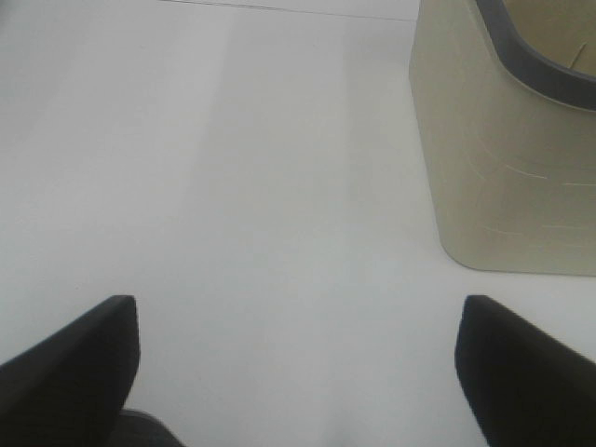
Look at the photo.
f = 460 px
Measured only along the gripper's pointing direction, how far away from the fingertips is the beige bin @ (x=507, y=168)? Answer in a sentence.
To be level with the beige bin @ (x=507, y=168), the gripper must still advance 19.0 cm.
side-to-side offset of the beige bin @ (x=507, y=168) from fingertips
Answer in a sentence.
The left-right offset of the beige bin @ (x=507, y=168) with respect to the end effector is 14.0 cm right.
